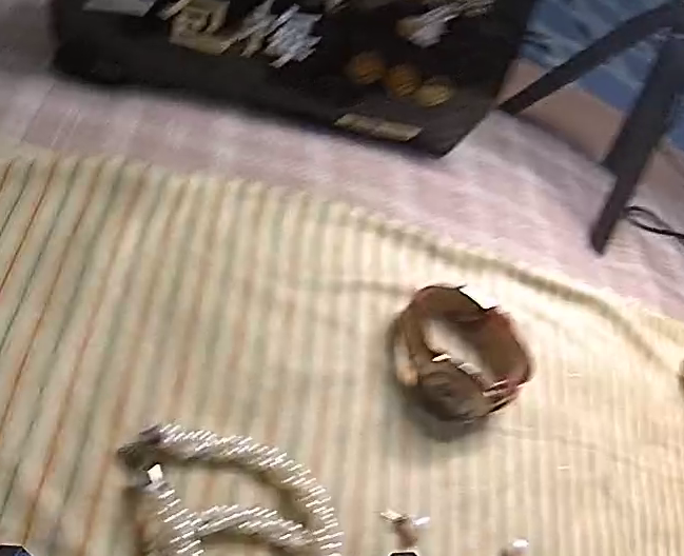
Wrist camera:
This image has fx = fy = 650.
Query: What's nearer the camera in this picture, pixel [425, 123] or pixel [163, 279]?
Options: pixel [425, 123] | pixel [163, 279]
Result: pixel [163, 279]
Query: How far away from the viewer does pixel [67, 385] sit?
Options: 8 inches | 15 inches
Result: 8 inches
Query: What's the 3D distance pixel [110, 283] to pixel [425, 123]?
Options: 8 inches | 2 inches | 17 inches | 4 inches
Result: 8 inches
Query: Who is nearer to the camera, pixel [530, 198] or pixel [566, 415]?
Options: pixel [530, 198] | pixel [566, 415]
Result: pixel [566, 415]
